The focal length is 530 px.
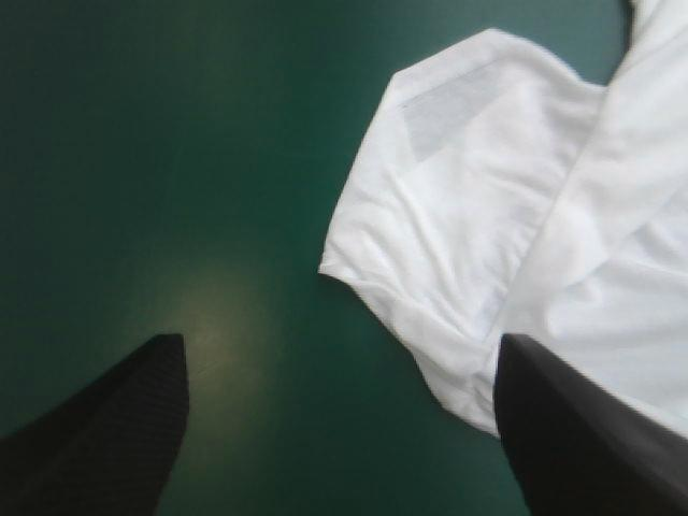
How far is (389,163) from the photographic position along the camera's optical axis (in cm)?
29.6

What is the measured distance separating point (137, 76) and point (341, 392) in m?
0.23

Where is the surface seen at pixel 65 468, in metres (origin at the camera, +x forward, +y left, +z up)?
(0.071, 0.036, -0.031)

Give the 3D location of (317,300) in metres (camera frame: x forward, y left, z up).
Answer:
(0.293, 0.012, -0.038)

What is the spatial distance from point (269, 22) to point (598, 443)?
11.82 inches

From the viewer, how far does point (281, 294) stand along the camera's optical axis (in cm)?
29.7

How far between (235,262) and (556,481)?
9.21 inches

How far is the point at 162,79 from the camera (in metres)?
0.33

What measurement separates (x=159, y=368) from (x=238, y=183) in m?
0.22

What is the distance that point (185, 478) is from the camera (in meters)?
0.29

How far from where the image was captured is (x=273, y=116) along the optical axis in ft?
1.02

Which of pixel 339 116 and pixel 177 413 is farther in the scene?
pixel 339 116

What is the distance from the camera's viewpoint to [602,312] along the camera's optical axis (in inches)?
10.42

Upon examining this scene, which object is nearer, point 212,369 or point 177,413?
point 177,413

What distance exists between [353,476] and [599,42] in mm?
265

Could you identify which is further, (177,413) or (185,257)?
(185,257)

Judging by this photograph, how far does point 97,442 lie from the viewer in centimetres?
8.0

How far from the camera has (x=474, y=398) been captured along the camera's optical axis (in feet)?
0.87

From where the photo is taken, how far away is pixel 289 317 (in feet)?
0.96

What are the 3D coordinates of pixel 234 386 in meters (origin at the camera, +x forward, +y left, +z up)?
(0.294, 0.058, -0.085)

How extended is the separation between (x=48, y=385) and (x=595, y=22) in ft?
1.21
